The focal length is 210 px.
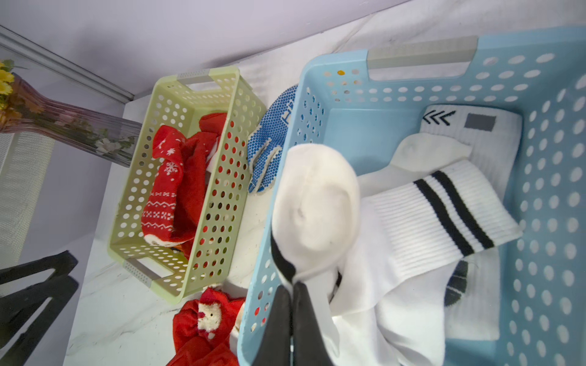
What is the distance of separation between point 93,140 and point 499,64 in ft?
1.975

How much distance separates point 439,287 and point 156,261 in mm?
371

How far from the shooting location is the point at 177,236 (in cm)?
27.9

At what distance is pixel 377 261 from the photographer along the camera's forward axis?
6.62 inches

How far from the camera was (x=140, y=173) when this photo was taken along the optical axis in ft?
1.204

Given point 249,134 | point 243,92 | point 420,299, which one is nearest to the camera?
point 420,299

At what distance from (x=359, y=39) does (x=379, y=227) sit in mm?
254

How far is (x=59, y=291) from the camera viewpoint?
0.530 feet

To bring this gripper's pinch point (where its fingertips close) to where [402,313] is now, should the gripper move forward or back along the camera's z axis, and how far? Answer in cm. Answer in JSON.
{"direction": "forward", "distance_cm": 6.5}

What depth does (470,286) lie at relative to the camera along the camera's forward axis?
6.53 inches

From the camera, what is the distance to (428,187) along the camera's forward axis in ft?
0.623

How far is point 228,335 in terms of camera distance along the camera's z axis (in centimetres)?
27.8

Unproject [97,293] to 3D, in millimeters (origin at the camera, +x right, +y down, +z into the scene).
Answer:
(-449, 251, 479)

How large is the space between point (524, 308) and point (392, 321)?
93 mm

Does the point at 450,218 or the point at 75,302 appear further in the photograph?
the point at 75,302

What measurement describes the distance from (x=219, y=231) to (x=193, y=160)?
0.107 metres

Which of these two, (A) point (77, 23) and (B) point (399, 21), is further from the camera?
(A) point (77, 23)

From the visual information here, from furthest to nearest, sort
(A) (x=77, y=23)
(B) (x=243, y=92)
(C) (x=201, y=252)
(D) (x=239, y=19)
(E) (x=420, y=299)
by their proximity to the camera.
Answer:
1. (A) (x=77, y=23)
2. (D) (x=239, y=19)
3. (B) (x=243, y=92)
4. (C) (x=201, y=252)
5. (E) (x=420, y=299)

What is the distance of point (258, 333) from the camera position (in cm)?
21.2

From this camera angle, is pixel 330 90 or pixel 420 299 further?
pixel 330 90

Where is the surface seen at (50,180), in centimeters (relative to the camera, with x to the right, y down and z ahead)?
(-58.1, 0.4, 49.8)

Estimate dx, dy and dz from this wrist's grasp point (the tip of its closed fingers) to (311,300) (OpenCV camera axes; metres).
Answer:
(0.009, -0.001, -0.006)

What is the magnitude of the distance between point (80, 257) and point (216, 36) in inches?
24.95

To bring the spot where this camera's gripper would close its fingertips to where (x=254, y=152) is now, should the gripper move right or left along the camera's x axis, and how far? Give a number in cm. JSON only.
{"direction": "left", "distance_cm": 5.1}

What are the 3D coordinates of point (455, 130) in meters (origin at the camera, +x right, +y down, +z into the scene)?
(0.166, -0.045, 0.204)

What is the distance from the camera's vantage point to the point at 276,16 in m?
0.340

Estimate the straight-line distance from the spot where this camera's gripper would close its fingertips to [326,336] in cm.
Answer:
2.5
